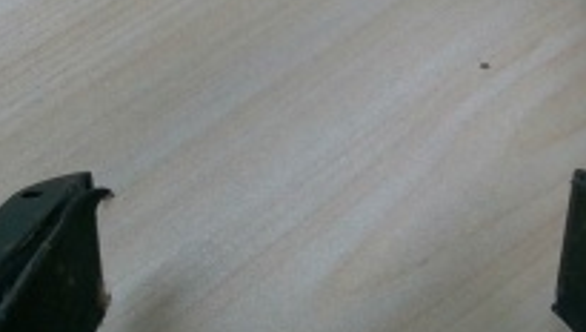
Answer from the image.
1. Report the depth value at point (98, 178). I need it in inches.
~5.0 in
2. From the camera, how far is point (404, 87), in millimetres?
~136 mm
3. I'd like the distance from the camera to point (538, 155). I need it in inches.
~5.1 in
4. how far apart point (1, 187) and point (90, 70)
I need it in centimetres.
~3.2 cm
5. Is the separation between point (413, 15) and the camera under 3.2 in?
No
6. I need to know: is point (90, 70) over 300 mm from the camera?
No
